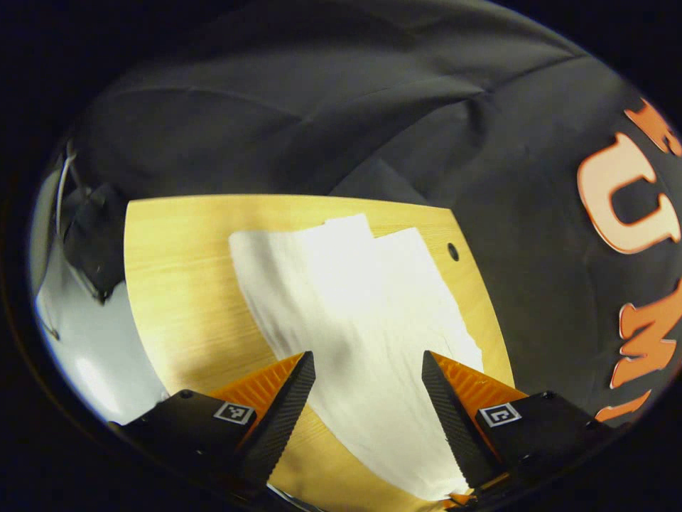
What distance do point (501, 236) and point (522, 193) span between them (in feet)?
0.52

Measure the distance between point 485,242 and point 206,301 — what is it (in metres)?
0.67

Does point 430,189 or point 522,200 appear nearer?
point 522,200

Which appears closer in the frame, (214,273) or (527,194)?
(214,273)

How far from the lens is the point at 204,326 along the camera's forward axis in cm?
16.8

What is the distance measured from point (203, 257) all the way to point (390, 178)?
22.87 inches

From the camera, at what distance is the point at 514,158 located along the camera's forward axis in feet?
1.38

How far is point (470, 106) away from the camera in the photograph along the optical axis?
40.2 cm

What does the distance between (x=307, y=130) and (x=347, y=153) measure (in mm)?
143

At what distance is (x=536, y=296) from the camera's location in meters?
0.46

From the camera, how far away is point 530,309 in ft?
1.54

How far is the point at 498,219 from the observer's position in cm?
51.9

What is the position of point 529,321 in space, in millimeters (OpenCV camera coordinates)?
(547, 221, 471)

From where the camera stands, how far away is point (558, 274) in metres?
0.39

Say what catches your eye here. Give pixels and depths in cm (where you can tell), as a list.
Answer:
- trousers [356, 306]
- table [185, 284]: 17.4 cm

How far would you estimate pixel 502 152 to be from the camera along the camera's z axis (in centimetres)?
43.6

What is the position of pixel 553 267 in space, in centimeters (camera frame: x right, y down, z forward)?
(55.6, 3.0, 40.3)

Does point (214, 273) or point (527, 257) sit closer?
point (214, 273)
